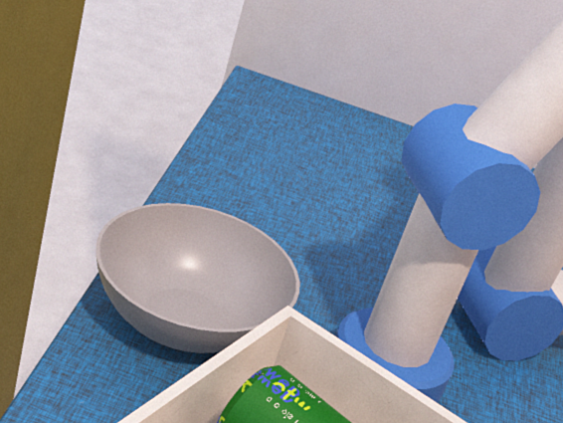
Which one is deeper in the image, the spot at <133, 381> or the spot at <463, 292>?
The spot at <463, 292>.
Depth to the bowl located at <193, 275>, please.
0.943 m.
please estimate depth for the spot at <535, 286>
0.936 m.
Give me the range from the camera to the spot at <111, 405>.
0.801 m.
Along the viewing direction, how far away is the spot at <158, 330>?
0.820 m.
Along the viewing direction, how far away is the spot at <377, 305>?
0.875 m.
